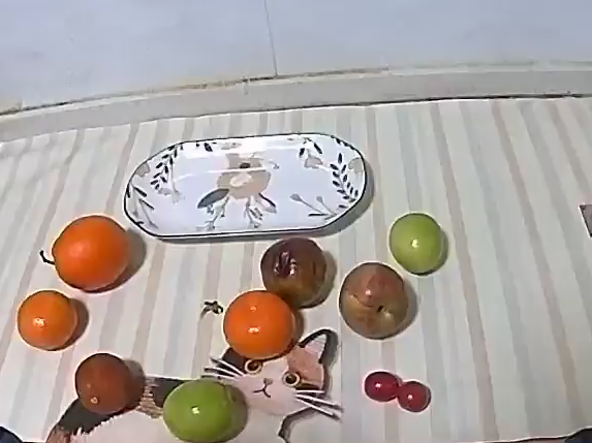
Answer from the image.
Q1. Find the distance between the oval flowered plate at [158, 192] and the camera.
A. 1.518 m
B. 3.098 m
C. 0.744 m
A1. C.

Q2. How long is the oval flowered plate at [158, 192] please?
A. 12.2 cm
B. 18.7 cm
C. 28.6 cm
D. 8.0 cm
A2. C.

